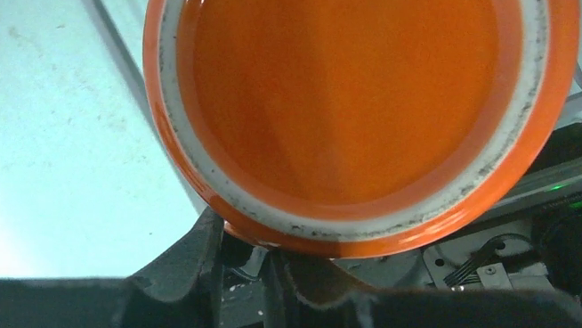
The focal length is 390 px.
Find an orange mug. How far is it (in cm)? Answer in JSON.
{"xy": [359, 73], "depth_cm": 10.2}
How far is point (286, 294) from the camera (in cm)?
7.0
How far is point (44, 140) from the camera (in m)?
0.377
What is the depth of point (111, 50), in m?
0.325
